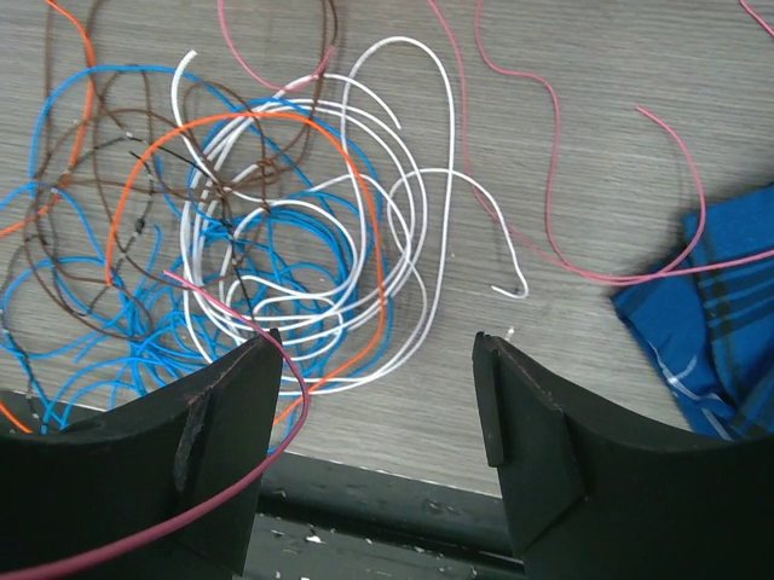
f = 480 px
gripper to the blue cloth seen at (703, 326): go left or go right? right
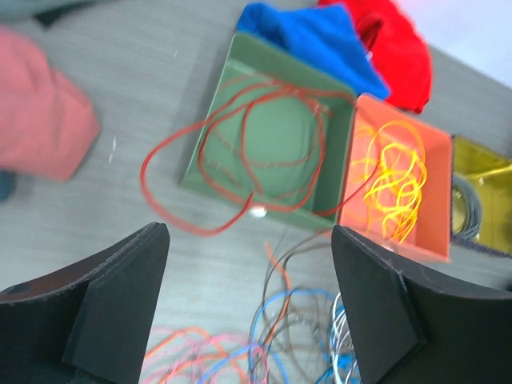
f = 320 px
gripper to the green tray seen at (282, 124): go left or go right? right
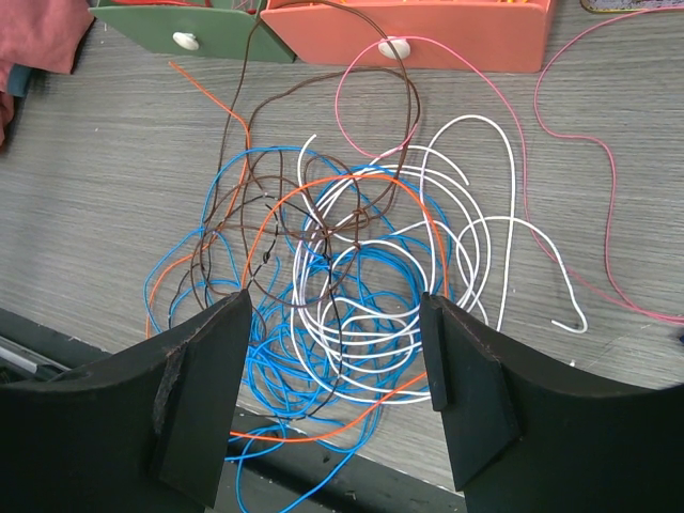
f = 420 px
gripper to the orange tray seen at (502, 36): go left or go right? right
